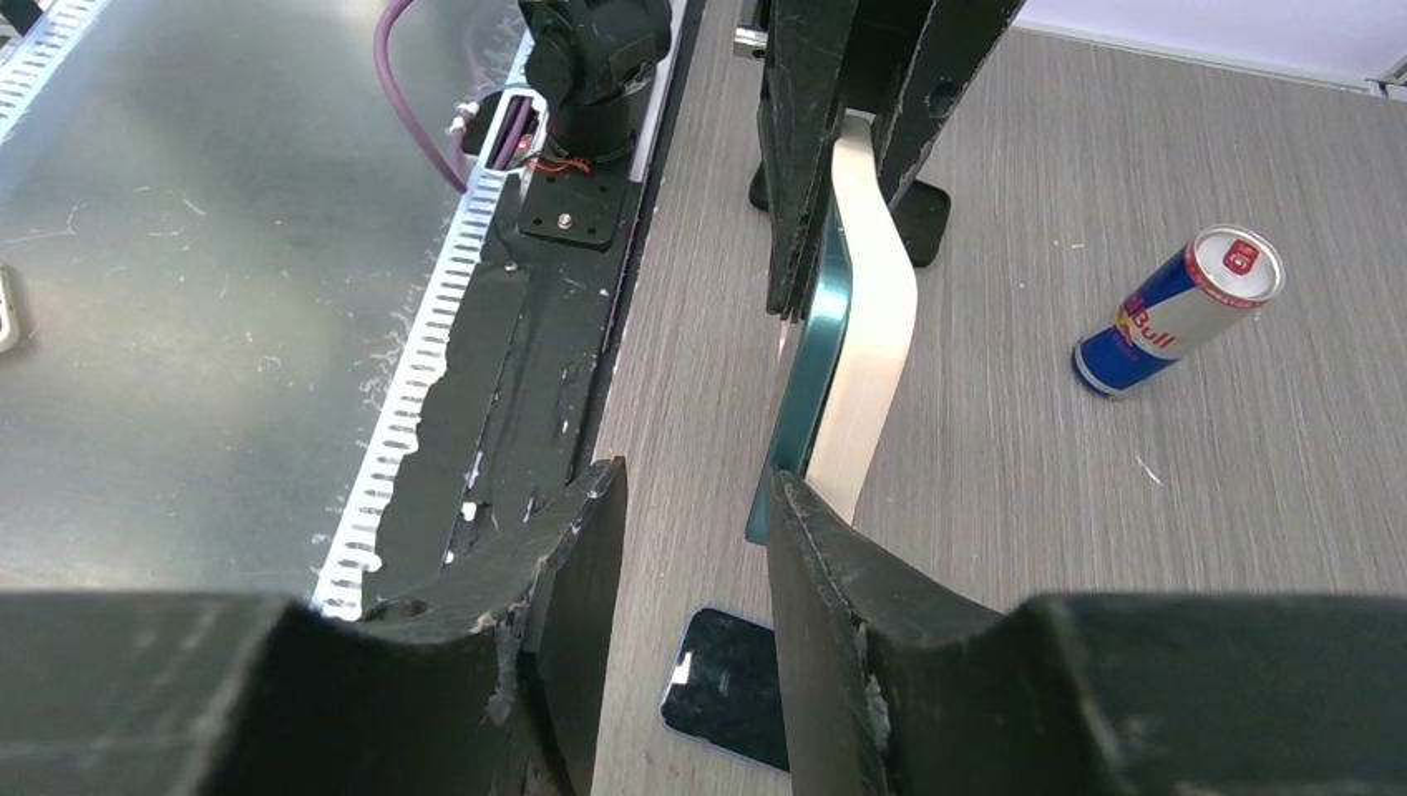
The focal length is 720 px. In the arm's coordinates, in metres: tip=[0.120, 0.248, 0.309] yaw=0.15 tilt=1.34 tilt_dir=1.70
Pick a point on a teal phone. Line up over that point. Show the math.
Teal phone: at (808, 390)
Spot straight below the gripper: (648, 652)
Error right in the image ≈ 0.021 m
Error up in the image ≈ 0.013 m
Image right, in the arm's axes = (cos(yaw), sin(yaw)) = (cos(0.15), sin(0.15)) = (0.989, 0.149)
Image up, in the arm's axes = (-sin(yaw), cos(yaw)) = (-0.149, 0.989)
Move = error right × image right + error up × image up = 0.021 × (0.989, 0.149) + 0.013 × (-0.149, 0.989) = (0.019, 0.016) m
Goal = tip + move = (0.120, 0.248) + (0.019, 0.016) = (0.139, 0.264) m
Distance to move = √(0.019² + 0.016²) = 0.025 m
Lined up before moving (within 0.02 m)? 0.025 ≥ 0.02, so no
